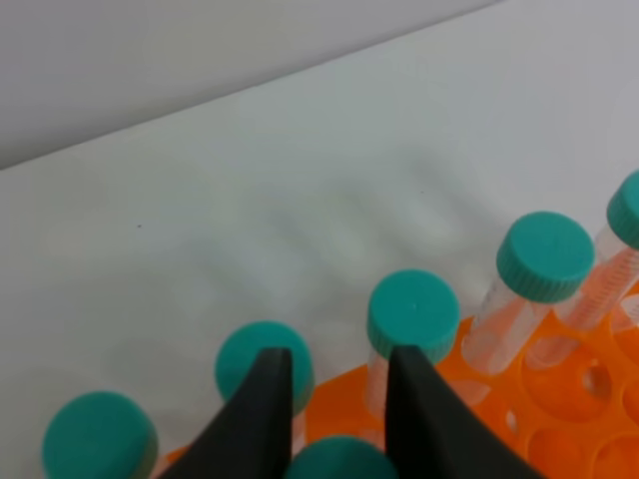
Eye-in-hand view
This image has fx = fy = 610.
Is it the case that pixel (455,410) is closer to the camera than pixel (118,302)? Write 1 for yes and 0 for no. 1
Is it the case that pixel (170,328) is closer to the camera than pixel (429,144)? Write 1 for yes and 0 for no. 1
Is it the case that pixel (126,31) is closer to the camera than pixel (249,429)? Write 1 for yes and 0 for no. 0
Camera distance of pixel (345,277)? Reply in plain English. 0.277m.
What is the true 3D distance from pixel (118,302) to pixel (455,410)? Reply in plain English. 0.209m
